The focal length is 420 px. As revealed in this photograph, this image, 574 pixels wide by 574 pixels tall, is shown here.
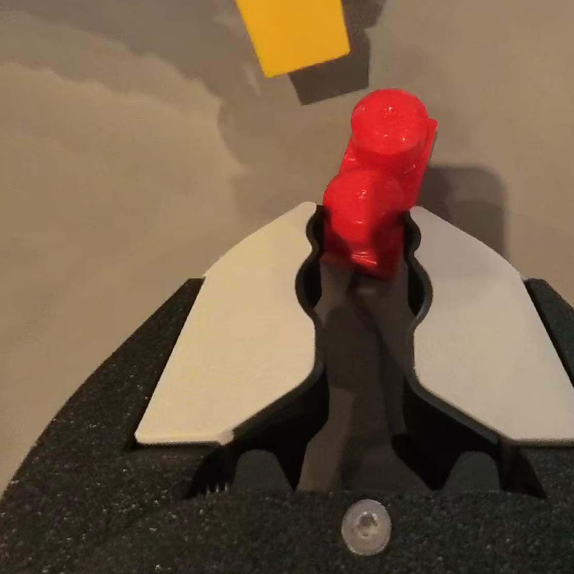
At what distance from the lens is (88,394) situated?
0.08 metres

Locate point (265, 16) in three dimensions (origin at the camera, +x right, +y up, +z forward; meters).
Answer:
(-0.006, 0.085, 0.125)

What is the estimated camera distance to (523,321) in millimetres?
76

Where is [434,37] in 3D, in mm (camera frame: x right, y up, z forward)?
(70, 119, 176)

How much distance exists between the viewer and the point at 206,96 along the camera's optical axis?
19.1 centimetres

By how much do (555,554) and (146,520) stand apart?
0.05 meters

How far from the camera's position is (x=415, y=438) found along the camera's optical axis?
0.08 metres

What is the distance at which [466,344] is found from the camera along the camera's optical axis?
7.4 centimetres

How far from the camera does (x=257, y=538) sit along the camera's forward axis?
53mm

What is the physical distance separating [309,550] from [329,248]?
0.10 meters

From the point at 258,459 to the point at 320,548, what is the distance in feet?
0.05

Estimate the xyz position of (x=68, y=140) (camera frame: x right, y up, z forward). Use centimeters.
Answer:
(-9.3, 6.7, 19.9)

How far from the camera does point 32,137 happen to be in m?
0.20

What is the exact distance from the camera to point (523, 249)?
0.15 meters

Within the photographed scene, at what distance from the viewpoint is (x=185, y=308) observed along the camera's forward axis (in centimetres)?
9.2
